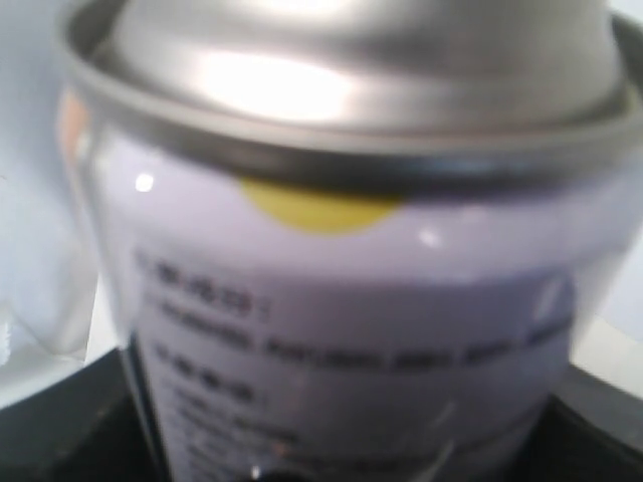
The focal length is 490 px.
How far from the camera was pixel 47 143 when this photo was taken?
0.51m

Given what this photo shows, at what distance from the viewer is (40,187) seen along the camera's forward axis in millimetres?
534

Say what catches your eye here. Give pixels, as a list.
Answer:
- spray can [342,301]

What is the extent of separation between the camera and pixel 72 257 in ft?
1.99

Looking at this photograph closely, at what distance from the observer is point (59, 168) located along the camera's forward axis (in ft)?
1.75

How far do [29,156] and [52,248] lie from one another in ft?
0.41

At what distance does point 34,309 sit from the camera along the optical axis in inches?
24.22

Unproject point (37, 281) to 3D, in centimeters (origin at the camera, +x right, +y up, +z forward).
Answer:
(-33.6, -7.5, 59.6)

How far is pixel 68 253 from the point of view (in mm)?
601

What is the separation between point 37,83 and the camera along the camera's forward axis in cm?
47.9

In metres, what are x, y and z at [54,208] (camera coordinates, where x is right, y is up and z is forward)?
(-0.296, 0.012, 0.557)

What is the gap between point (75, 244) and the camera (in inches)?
23.63
